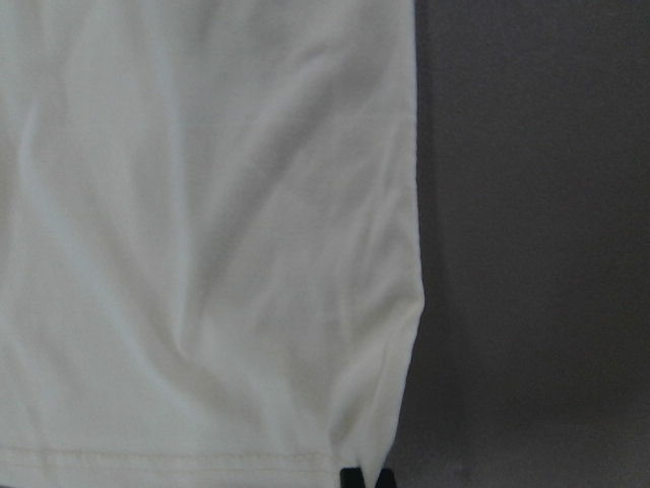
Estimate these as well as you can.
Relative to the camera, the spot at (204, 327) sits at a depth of 16.6 centimetres.
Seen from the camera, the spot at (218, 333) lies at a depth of 16.6 centimetres.
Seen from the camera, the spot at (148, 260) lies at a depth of 16.5 centimetres.
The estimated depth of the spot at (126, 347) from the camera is 17.3 centimetres.
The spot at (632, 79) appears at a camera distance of 13.1 centimetres.
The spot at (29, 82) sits 16.2 centimetres from the camera.
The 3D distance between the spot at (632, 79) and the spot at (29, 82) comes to 19.1 centimetres.
